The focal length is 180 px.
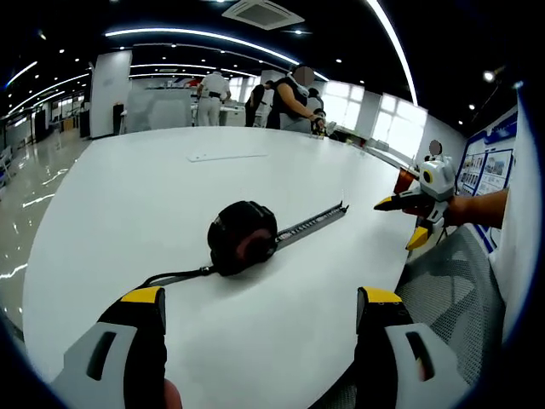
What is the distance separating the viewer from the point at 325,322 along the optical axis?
7.28 inches

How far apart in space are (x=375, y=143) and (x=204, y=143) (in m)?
5.08

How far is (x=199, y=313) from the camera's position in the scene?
0.547 feet

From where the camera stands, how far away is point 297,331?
0.17 meters

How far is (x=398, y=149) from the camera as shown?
4110 millimetres

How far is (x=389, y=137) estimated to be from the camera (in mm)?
4230

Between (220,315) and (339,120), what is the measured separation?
20.962ft

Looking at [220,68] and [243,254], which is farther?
[220,68]

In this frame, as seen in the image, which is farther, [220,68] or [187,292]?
[220,68]

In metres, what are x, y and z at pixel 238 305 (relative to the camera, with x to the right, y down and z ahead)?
(-0.035, 0.115, 0.188)

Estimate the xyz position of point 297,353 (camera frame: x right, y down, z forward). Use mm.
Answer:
(32, 161, 149)

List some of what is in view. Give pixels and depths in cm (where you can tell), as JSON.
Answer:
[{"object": "case", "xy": [243, 236], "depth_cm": 18.5}, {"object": "grey mesh chair", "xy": [451, 285]}]

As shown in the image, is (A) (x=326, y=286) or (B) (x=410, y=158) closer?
(A) (x=326, y=286)

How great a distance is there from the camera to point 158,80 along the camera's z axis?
14.480 feet

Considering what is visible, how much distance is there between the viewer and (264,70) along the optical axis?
5.20 meters

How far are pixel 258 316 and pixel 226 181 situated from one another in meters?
0.33

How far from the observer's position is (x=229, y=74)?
553.3 cm

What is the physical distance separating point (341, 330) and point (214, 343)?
0.15 meters
